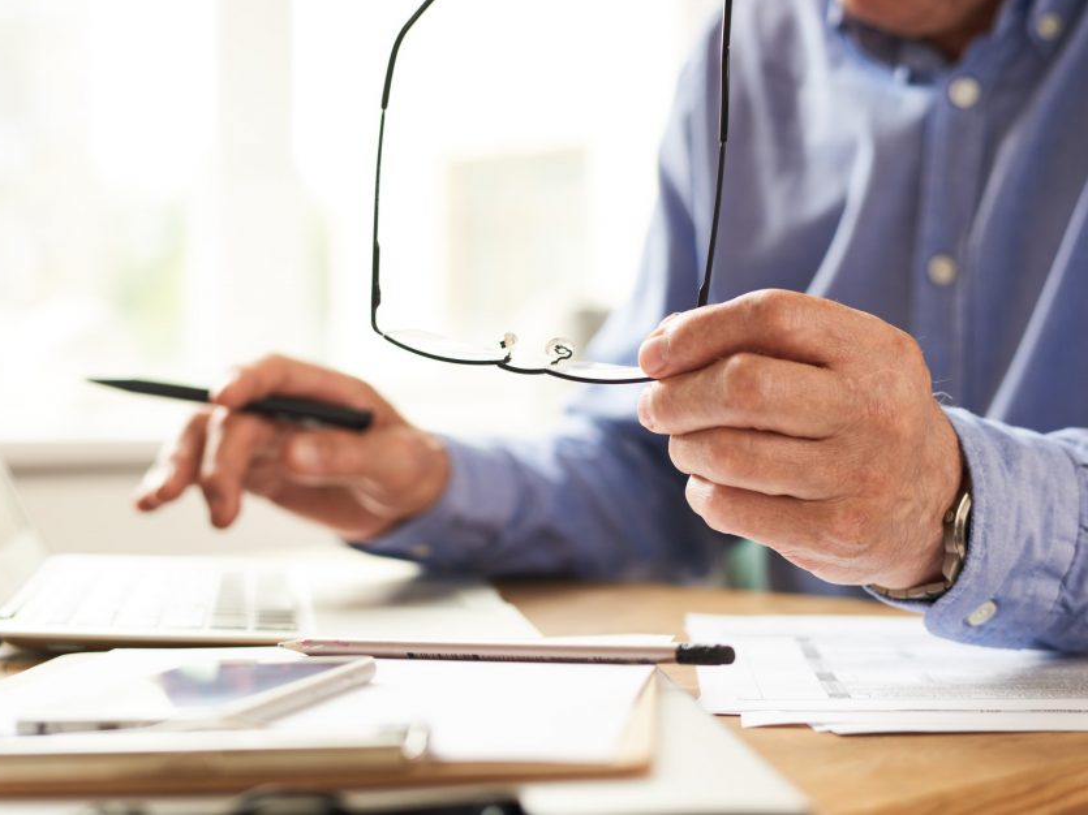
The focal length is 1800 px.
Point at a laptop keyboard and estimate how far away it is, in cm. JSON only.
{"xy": [162, 599], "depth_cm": 76.1}
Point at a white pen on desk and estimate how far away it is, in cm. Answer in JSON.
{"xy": [514, 651], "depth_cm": 60.5}
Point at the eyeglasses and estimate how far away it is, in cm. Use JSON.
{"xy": [507, 346], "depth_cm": 63.6}
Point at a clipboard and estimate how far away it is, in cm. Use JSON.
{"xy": [202, 780], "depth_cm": 48.0}
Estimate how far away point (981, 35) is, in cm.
95.5
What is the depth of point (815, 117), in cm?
101.5
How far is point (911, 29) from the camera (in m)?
0.96
